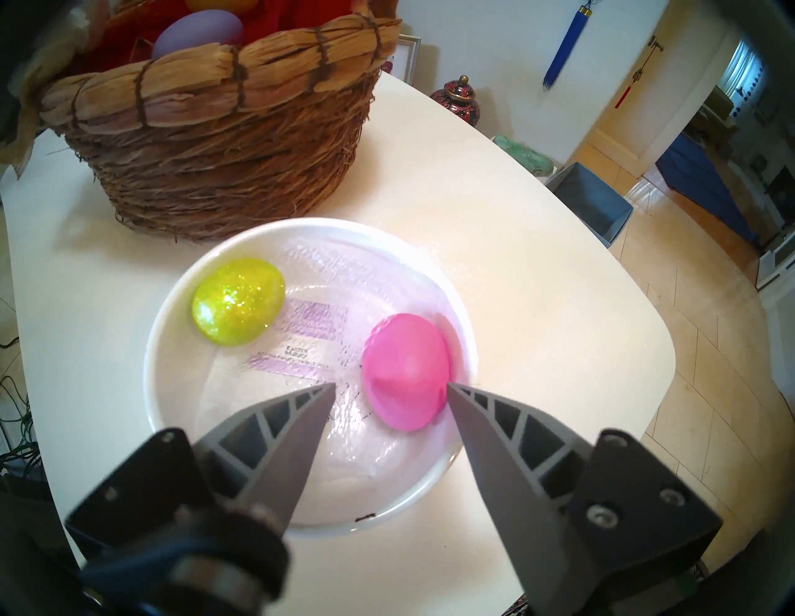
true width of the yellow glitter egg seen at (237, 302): 4.3 cm
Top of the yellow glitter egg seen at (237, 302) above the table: 5.4 cm
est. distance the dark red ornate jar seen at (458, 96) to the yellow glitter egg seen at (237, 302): 124.4 cm
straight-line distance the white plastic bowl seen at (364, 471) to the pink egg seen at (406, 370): 5.3 cm
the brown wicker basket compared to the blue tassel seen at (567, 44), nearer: The brown wicker basket
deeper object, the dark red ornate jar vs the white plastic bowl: The dark red ornate jar
